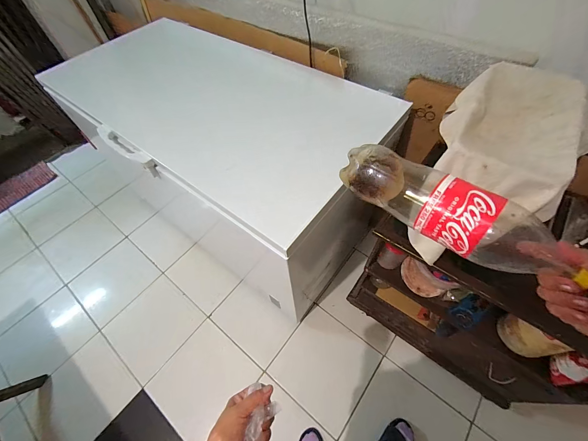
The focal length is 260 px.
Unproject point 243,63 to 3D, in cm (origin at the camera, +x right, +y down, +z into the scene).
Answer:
(-23.3, -72.7, 120.3)

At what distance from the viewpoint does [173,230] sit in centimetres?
158.5

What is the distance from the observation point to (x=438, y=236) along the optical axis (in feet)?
1.205

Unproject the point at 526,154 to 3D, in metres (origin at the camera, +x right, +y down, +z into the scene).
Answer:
(0.493, -0.140, 0.551)

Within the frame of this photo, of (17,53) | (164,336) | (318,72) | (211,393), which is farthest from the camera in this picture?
(17,53)

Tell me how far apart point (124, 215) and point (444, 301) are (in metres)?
1.766

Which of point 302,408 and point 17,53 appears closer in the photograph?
point 302,408

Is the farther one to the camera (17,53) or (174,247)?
(17,53)

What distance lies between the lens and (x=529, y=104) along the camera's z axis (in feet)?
2.083

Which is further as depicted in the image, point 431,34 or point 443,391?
point 443,391

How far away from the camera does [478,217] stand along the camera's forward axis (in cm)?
33.0

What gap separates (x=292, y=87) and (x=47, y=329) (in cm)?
179.2

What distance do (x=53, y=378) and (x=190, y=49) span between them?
1.657 m

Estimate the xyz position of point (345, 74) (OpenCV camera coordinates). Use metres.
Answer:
(0.201, -0.562, 1.004)

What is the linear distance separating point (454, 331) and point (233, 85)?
1445 millimetres

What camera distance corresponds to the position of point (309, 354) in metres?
1.192

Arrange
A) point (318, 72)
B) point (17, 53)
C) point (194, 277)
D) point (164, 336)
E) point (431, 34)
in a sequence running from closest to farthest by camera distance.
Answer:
1. point (431, 34)
2. point (318, 72)
3. point (164, 336)
4. point (194, 277)
5. point (17, 53)

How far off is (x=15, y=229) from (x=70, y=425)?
129.4cm

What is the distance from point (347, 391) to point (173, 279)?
40.23 inches

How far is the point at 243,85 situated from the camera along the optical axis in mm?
1280

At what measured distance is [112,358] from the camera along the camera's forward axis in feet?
3.939

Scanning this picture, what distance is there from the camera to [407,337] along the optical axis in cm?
115.8

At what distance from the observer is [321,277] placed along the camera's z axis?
4.366 ft
